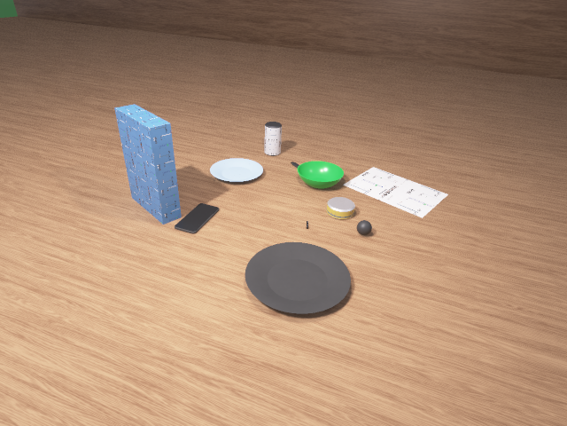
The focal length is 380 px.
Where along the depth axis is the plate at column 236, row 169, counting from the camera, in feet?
~4.6 feet
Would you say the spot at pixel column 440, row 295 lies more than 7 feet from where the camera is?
no
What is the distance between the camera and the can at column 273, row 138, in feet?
~4.9 feet
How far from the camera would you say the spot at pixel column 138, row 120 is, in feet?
~3.2 feet
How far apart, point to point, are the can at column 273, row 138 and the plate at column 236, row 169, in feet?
~0.7 feet
